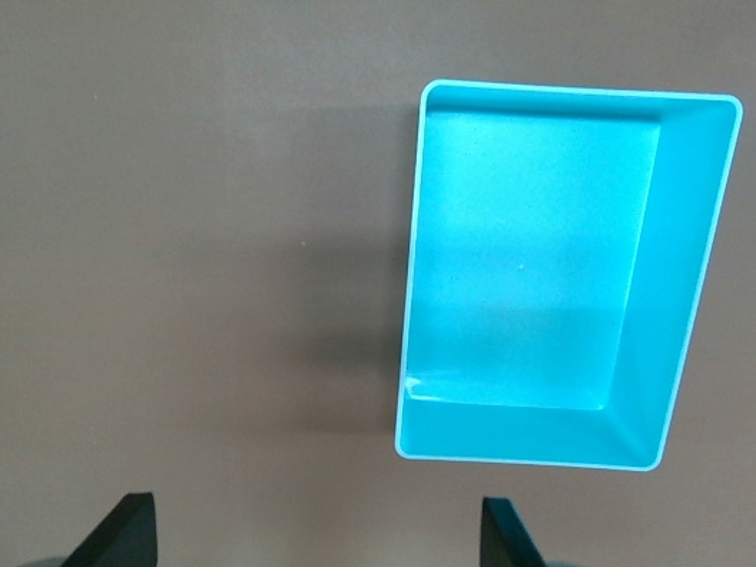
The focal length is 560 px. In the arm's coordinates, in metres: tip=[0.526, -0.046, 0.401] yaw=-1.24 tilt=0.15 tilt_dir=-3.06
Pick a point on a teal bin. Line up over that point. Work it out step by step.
Teal bin: pixel (679, 294)
Going straight down, the gripper lands at: (359, 266)
Offset right in the picture ≈ 0.275 m
Offset up in the picture ≈ -0.010 m
Picture right, in the arm's axes = (cos(yaw), sin(yaw)) = (cos(-1.24), sin(-1.24)) = (0.325, -0.946)
Picture up, in the arm's axes = (-sin(yaw), cos(yaw)) = (0.946, 0.325)
Move = offset right × picture right + offset up × picture up = 0.275 × (0.325, -0.946) + (-0.010) × (0.946, 0.325) = (0.080, -0.263) m
Goal = tip + move = (0.526, -0.046) + (0.080, -0.263) = (0.606, -0.309) m
Length of the move = √(0.080² + (-0.263)²) = 0.275 m
Already lined up (within 0.02 m)? 0.275 ≥ 0.02, so no
